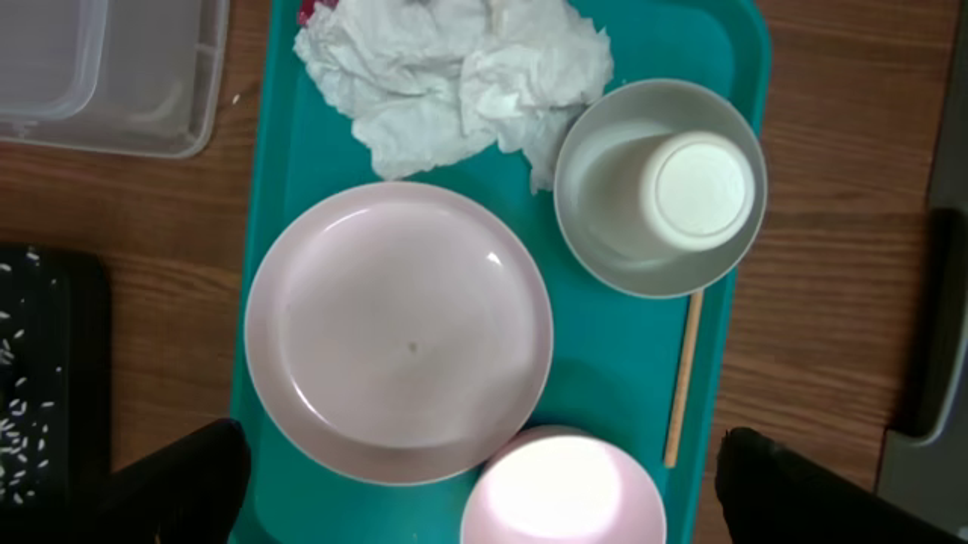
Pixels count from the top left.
I want to know the distance between the gripper fingertips and the teal tray at (698,40). Report lengths in centimeters. Format: JSON
Answer: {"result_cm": 30.8}
how far do the fingers have to go forward to get to the small white plate at (398,312)
Report lengths in centimeters. Format: JSON
Answer: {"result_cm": 19.7}
quick check: the small white plate at (398,312) left or right of the tool tip
Format: JSON
Answer: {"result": "left"}
